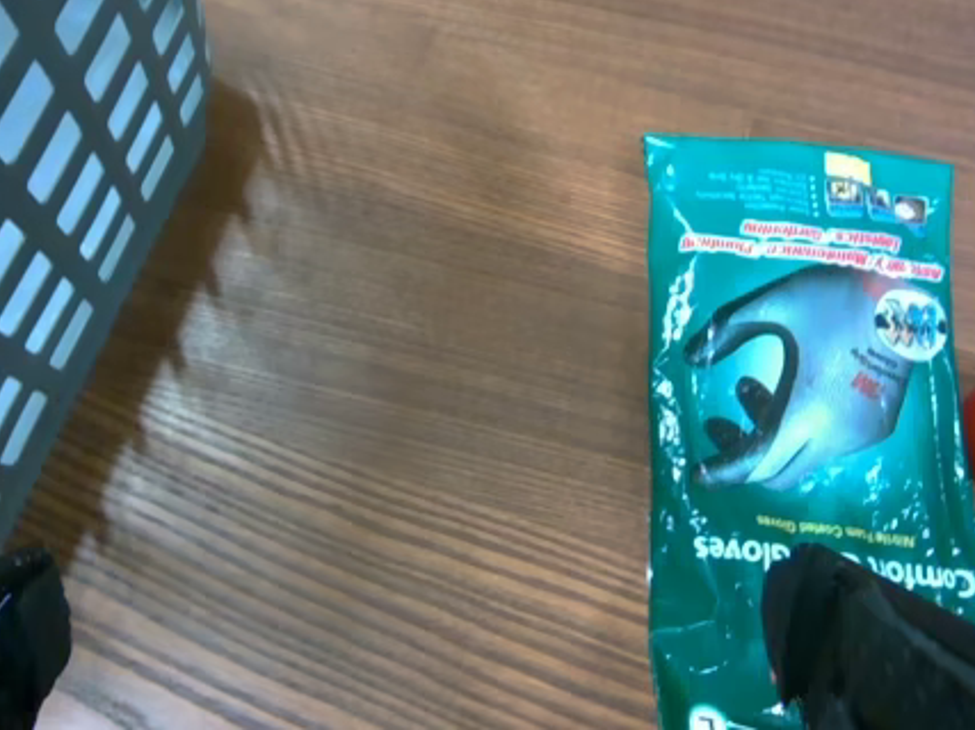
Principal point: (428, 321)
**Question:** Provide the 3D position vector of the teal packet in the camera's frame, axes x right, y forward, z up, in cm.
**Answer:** (15.3, 30.1, -2.1)

